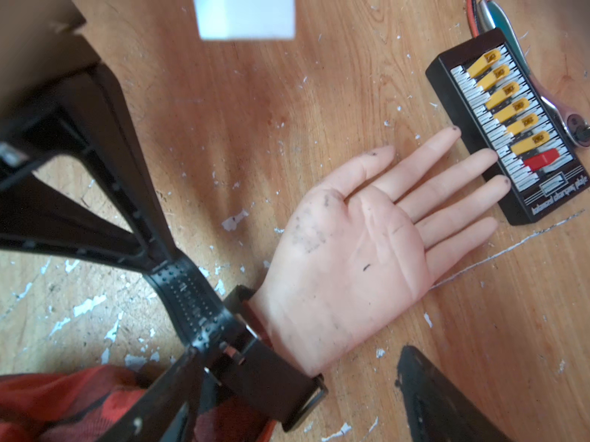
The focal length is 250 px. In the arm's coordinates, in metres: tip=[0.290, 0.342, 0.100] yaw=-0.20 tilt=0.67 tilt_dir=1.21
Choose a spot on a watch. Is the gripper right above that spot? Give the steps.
Watch: pixel (272, 372)
Spot straight below the gripper: (292, 333)
Offset right in the image ≈ -0.011 m
Offset up in the image ≈ -0.013 m
Image right, in the arm's axes = (cos(yaw), sin(yaw)) = (cos(-0.20), sin(-0.20)) = (0.980, -0.199)
Image up, in the arm's axes = (-sin(yaw), cos(yaw)) = (0.199, 0.980)
Move = offset right × image right + offset up × image up = -0.011 × (0.980, -0.199) + (-0.013) × (0.199, 0.980) = (-0.013, -0.011) m
Target = tip + move = (0.290, 0.342) + (-0.013, -0.011) = (0.277, 0.331) m
Length of the move = √((-0.013)² + (-0.011)²) = 0.017 m
Lined up (within 0.02 m)? 0.017 < 0.02, so yes
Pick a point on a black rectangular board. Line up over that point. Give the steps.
Black rectangular board: pixel (510, 128)
Spot straight below the gripper: (292, 333)
Offset right in the image ≈ 0.171 m
Offset up in the image ≈ 0.136 m
Image right, in the arm's axes = (cos(yaw), sin(yaw)) = (cos(-0.20), sin(-0.20)) = (0.980, -0.199)
Image up, in the arm's axes = (-sin(yaw), cos(yaw)) = (0.199, 0.980)
Move = offset right × image right + offset up × image up = 0.171 × (0.980, -0.199) + 0.136 × (0.199, 0.980) = (0.195, 0.099) m
Target = tip + move = (0.290, 0.342) + (0.195, 0.099) = (0.485, 0.441) m
Length of the move = √(0.195² + 0.099²) = 0.219 m
Lined up to begin with (within 0.02 m)? 0.219 ≥ 0.02, so no
